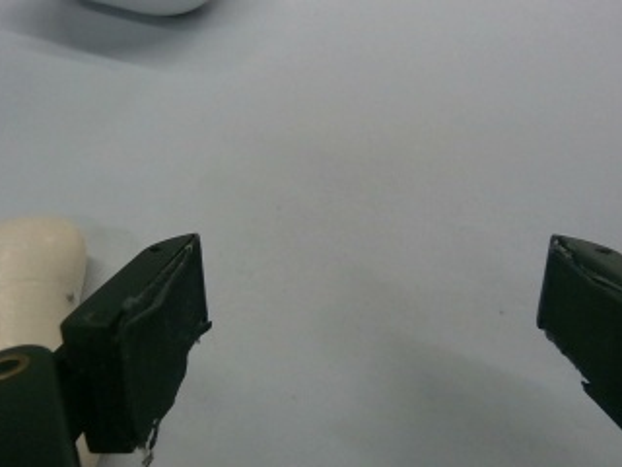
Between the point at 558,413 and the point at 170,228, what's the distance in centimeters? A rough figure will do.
15 cm.
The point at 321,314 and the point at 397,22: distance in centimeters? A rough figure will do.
18 cm.
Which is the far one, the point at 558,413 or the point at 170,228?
The point at 170,228.
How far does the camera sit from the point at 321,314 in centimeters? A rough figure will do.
15 cm.
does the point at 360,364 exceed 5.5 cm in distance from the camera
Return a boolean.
True
